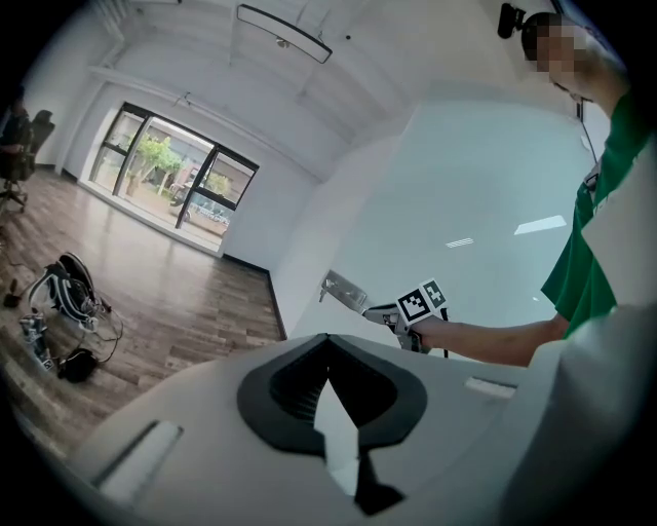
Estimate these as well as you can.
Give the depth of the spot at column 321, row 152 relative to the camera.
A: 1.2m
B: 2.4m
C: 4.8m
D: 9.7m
B
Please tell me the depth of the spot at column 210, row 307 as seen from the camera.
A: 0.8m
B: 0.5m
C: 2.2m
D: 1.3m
D
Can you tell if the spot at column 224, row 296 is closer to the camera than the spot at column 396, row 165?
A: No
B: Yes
A
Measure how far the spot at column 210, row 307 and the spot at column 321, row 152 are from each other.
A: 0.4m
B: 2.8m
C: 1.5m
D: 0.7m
B
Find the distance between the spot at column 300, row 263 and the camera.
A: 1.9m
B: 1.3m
A
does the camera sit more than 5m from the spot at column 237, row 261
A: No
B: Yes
A
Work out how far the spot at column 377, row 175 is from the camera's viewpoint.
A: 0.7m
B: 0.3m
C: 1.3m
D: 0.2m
C
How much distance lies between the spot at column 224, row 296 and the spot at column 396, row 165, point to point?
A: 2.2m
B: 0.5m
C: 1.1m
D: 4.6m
A
